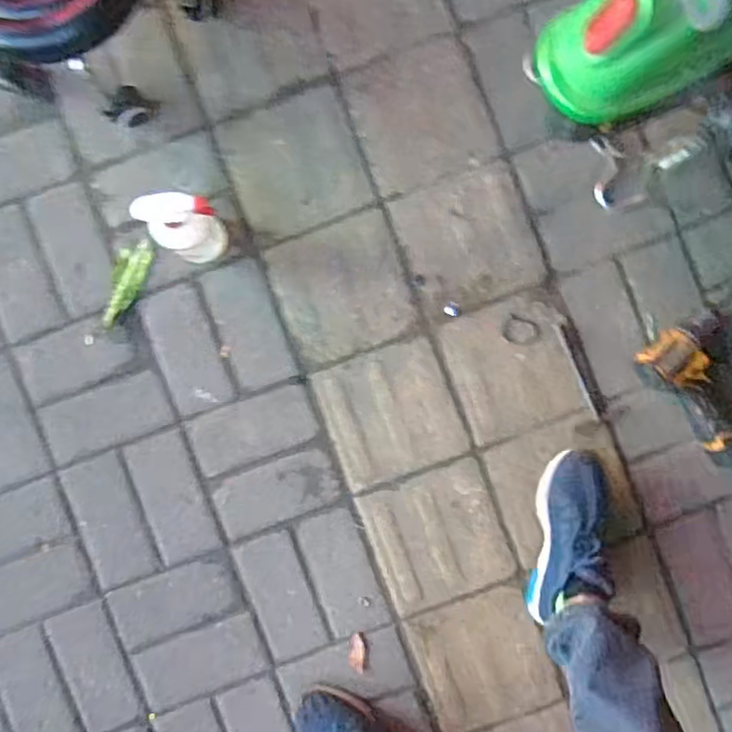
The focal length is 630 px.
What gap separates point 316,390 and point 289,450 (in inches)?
3.93

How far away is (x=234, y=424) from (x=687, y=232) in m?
0.73

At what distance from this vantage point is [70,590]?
93.1cm

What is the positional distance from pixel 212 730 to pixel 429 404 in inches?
23.15

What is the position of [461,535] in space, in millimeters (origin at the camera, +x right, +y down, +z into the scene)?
(143, 253, 937)

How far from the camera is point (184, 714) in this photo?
938mm

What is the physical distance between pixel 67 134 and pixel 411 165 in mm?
538

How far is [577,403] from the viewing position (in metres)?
0.93

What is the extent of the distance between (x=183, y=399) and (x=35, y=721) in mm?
530

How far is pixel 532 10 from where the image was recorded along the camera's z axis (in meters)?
0.93

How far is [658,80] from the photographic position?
23.22 inches

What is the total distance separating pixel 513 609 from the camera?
0.94 meters

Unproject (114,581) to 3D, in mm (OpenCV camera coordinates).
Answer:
(-375, 322, 932)

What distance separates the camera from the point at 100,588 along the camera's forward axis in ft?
3.06

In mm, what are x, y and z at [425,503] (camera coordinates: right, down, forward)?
(89, 205, 933)

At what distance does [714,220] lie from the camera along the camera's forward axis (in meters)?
0.93

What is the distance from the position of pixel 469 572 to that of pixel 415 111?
0.69 meters

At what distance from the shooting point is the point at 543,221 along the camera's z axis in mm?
931
